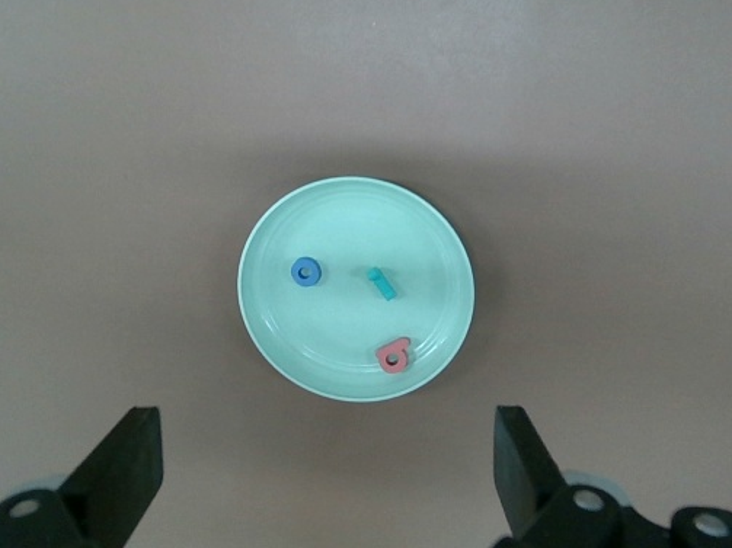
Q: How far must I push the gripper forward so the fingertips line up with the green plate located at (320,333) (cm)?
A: Something like 33.2 centimeters.
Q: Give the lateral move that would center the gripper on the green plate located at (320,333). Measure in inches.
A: Maybe 1.2 inches left.
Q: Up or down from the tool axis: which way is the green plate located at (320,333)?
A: The gripper should go down.
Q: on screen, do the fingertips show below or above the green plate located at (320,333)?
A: In the frame, the fingertips are below the green plate located at (320,333).
